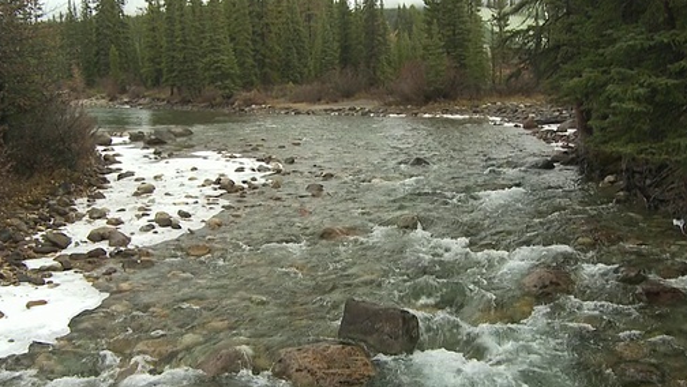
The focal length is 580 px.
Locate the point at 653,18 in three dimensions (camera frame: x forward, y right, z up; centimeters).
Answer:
(854, 465, 263)

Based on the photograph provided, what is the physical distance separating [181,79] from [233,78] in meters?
7.62

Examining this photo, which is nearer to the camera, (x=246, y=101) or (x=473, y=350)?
(x=473, y=350)

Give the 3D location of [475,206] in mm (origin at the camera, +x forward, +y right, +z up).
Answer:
(14817, 3377, -330)

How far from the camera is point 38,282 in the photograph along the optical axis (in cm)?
957

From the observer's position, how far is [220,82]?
66473 millimetres

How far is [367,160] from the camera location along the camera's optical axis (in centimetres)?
2296

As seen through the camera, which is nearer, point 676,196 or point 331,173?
point 676,196

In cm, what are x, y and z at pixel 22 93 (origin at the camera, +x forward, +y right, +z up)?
(1487, -812, 254)

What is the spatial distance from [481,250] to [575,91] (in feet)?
11.4

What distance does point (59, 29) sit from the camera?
16300 mm

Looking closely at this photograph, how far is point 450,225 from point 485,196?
3.01 meters

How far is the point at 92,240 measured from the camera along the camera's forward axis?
39.0 feet

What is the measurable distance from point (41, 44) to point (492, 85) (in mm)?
49022

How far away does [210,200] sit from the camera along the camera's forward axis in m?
15.7

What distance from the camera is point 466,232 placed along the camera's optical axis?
12.6m

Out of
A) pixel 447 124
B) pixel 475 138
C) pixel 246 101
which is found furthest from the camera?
pixel 246 101

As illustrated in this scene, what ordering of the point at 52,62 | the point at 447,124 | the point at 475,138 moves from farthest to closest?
the point at 447,124 → the point at 475,138 → the point at 52,62

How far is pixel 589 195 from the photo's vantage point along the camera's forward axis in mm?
15508

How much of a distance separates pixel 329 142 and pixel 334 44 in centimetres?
4933

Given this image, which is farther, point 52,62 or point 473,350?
point 52,62

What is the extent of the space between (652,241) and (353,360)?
7.27 m

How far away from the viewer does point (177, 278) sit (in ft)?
33.4
